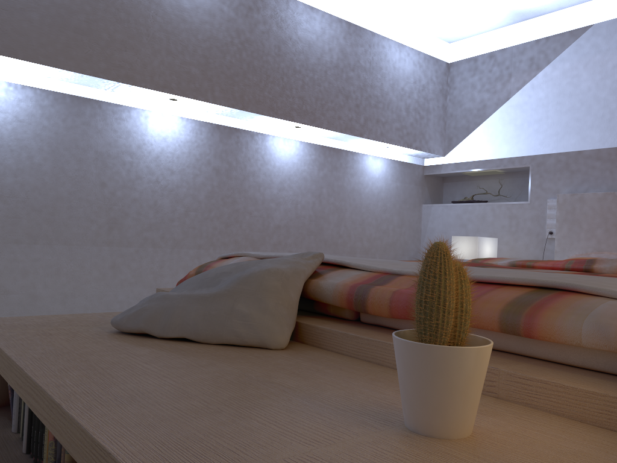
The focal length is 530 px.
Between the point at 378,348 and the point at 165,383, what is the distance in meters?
0.47

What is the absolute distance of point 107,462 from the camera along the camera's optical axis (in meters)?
0.64

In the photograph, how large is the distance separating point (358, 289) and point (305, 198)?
268 cm

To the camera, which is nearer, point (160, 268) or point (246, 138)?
point (160, 268)

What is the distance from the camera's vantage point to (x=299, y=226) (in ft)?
13.0

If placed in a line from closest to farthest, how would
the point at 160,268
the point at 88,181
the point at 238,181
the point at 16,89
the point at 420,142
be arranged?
1. the point at 16,89
2. the point at 88,181
3. the point at 160,268
4. the point at 238,181
5. the point at 420,142

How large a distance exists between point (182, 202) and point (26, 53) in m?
1.18

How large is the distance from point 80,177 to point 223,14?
1311 mm

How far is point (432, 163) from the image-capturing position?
4.82 meters

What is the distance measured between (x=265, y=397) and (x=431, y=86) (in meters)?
4.16

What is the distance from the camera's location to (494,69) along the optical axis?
439cm

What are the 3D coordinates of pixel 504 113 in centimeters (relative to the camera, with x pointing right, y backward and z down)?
(158, -430, -95)

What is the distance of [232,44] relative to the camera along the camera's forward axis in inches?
131

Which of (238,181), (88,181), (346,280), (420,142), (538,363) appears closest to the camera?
(538,363)

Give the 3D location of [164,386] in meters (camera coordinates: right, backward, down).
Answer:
(-0.25, -0.93, 0.27)

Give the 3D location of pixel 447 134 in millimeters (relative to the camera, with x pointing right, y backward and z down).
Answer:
(1230, -4712, -858)

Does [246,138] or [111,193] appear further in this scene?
[246,138]

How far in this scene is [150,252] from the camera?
324 centimetres

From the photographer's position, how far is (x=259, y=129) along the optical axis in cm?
373

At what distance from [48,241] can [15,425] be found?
174cm

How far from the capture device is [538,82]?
13.4ft

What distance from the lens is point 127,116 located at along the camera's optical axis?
314 centimetres

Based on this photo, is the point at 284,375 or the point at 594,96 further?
the point at 594,96
